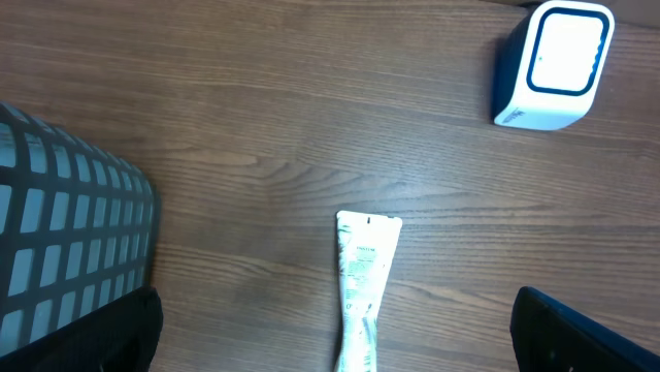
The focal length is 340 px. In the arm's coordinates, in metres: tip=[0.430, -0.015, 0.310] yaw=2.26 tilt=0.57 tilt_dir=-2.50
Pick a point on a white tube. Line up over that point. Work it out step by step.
White tube: pixel (367, 231)
Spot straight below the gripper: (321, 243)
Gap right in the picture ≈ 0.054 m
Gap up in the picture ≈ 0.015 m
Picture right, in the arm's axes = (cos(yaw), sin(yaw)) = (cos(2.26), sin(2.26)) = (-0.636, 0.772)
Picture up, in the arm's axes = (-sin(yaw), cos(yaw)) = (-0.772, -0.636)
Move = gap right × picture right + gap up × picture up = 0.054 × (-0.636, 0.772) + 0.015 × (-0.772, -0.636) = (-0.046, 0.032) m
Target = tip + move = (0.430, -0.015) + (-0.046, 0.032) = (0.384, 0.017) m
Length of the move = √((-0.046)² + 0.032²) = 0.056 m
Lined up already (within 0.02 m)? 0.056 ≥ 0.02, so no
